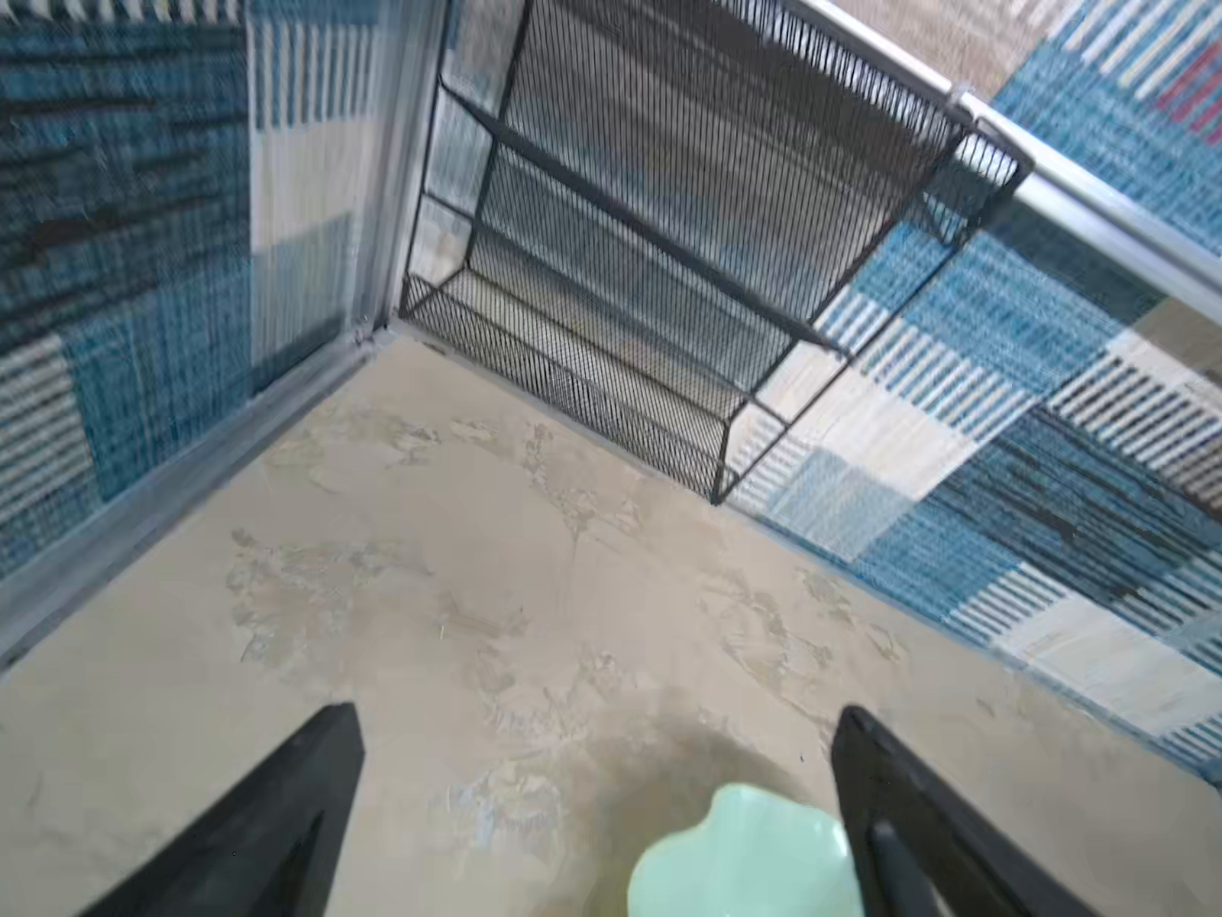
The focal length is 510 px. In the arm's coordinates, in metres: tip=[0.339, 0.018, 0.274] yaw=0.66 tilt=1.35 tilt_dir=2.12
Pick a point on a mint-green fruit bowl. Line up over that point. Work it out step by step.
Mint-green fruit bowl: pixel (761, 861)
Where the gripper would land: below the image
Gap right in the image ~ 0.214 m
Gap up in the image ~ 0.043 m
Image right, in the arm's axes = (cos(yaw), sin(yaw)) = (cos(0.66), sin(0.66)) = (0.790, 0.613)
Image up, in the arm's axes = (-sin(yaw), cos(yaw)) = (-0.613, 0.790)
Move = gap right * image right + gap up * image up = 0.214 * (0.790, 0.613) + 0.043 * (-0.613, 0.790) = (0.143, 0.165) m
Target = tip + move = (0.339, 0.018) + (0.143, 0.165) = (0.482, 0.183) m
Distance to move = sqrt(0.143**2 + 0.165**2) = 0.218 m
Lined up to begin with (within 0.02 m)? 0.218 >= 0.02, so no
